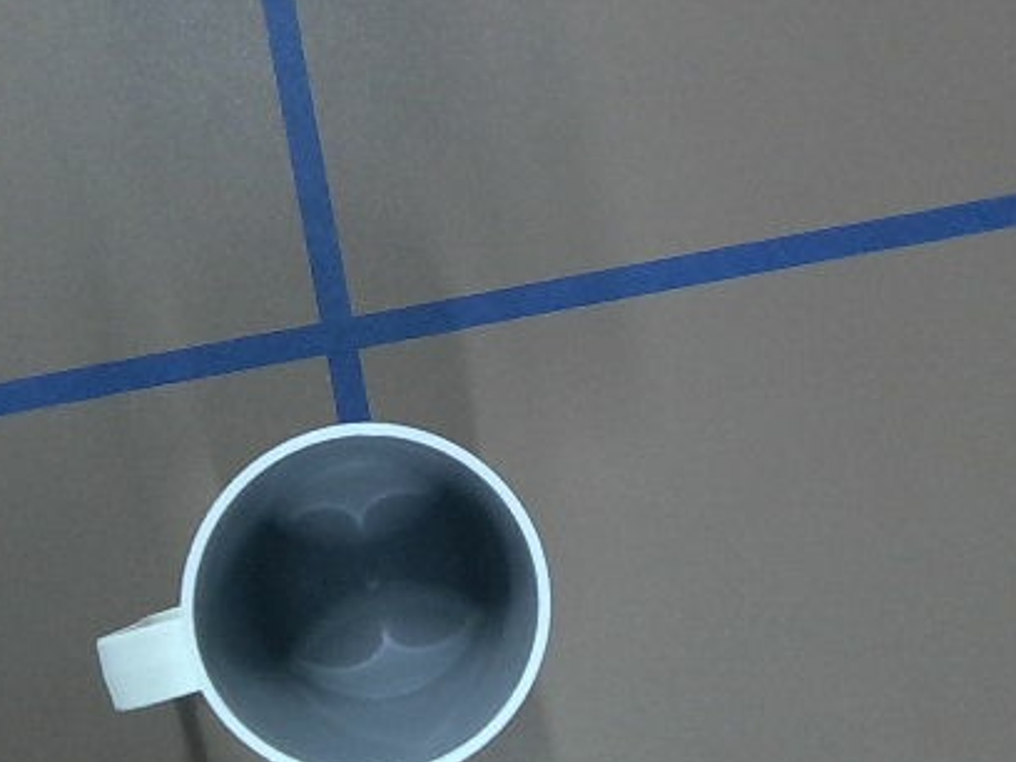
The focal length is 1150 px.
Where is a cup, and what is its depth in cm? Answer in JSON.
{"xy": [369, 601], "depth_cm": 35.6}
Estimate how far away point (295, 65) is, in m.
0.362
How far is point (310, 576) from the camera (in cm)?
35.5
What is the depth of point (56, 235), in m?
0.359
